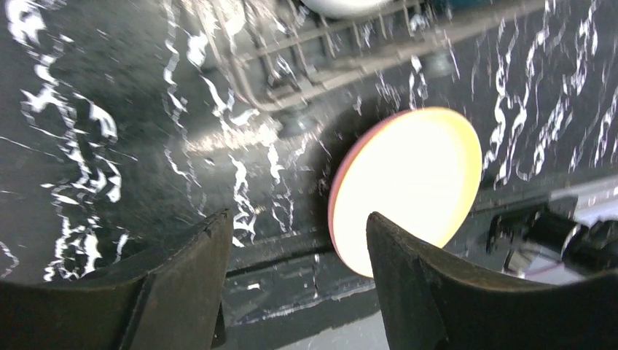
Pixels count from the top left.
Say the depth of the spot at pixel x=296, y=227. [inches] About 13.4 in.
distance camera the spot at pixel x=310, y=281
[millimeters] About 376 mm.
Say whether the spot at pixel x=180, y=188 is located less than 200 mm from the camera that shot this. No.
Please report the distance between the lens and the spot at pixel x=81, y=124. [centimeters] About 23.3 cm.
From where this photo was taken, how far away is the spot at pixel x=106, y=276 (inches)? About 2.8 in.
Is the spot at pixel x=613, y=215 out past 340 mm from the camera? Yes.
